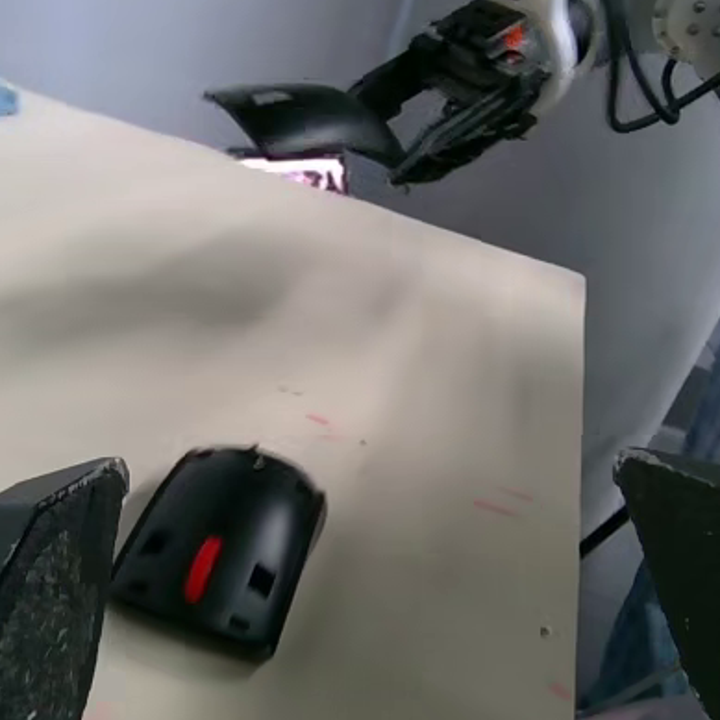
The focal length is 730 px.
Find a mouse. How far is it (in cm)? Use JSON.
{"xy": [211, 561], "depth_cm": 23.1}
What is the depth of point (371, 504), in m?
0.32
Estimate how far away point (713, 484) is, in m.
0.08
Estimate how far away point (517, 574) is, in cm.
29.2
